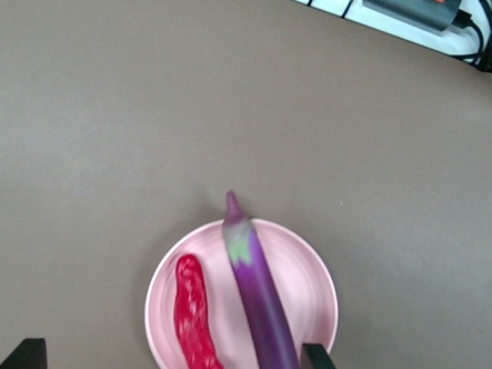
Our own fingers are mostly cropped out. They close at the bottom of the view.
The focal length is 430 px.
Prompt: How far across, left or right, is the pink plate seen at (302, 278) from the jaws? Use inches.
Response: Roughly 4.6 inches to the right for the pink plate seen at (302, 278).

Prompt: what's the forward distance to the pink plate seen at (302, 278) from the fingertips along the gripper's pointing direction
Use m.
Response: 0.293 metres.

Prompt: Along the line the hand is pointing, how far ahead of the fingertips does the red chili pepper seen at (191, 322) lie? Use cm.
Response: Estimated 26.7 centimetres.

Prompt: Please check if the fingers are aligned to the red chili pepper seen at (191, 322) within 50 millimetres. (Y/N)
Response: N

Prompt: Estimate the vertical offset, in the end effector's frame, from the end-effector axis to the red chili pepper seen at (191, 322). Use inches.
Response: The up/down move of the end effector in its own frame that lines it up with the red chili pepper seen at (191, 322) is 3.2 inches down.

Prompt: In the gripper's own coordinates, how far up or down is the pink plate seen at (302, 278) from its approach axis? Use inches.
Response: For the arm to point straight at the pink plate seen at (302, 278), its up/down shift in the gripper's frame is 1.7 inches down.

